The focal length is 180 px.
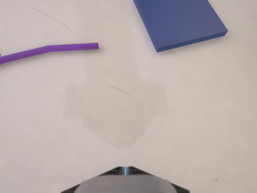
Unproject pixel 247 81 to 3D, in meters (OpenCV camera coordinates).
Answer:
(0.118, -0.015, 0.179)

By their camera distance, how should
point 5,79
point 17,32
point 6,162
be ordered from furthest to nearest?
1. point 17,32
2. point 5,79
3. point 6,162

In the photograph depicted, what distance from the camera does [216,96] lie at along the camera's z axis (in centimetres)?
17.1

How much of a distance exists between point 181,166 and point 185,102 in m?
0.06

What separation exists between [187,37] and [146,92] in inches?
2.98

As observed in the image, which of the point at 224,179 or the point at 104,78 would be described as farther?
the point at 104,78

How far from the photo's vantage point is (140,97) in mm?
168

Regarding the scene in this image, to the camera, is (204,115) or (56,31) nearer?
(204,115)

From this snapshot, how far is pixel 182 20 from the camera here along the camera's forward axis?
19.8cm

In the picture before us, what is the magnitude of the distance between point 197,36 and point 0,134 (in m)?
0.21

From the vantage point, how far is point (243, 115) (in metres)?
0.17

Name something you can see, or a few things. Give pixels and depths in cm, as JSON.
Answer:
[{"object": "tile", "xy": [179, 22], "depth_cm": 19.6}]

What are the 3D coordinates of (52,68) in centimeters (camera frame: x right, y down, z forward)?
(-7.5, -2.8, 17.7)

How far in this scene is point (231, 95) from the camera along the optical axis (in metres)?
0.17

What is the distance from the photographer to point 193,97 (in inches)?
6.71

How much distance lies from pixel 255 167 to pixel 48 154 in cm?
17.0

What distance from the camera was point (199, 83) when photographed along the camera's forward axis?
177 millimetres

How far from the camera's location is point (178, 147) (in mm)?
152
